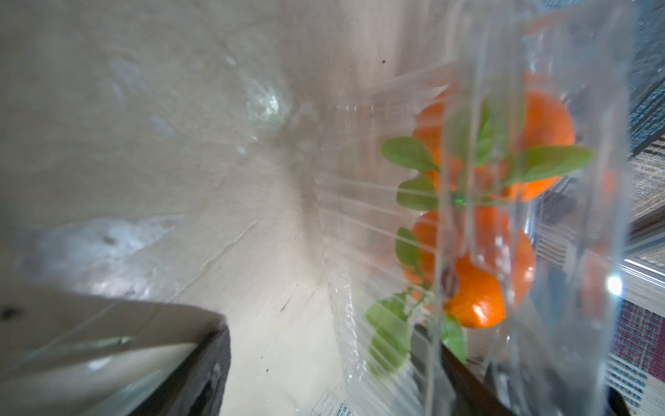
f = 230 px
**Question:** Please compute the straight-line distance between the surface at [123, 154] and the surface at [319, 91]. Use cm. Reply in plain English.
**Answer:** Between the surface at [123, 154] and the surface at [319, 91], the distance is 5.9 cm.

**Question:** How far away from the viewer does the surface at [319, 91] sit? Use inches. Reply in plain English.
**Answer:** From the viewpoint of this photo, the surface at [319, 91] is 3.2 in away.

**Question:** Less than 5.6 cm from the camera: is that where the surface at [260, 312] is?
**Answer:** no

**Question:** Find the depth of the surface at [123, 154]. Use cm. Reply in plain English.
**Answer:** From the lens, the surface at [123, 154] is about 4.8 cm away.

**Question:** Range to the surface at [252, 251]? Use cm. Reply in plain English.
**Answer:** The estimated depth of the surface at [252, 251] from the camera is 8.9 cm.

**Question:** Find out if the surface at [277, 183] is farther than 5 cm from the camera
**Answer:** yes

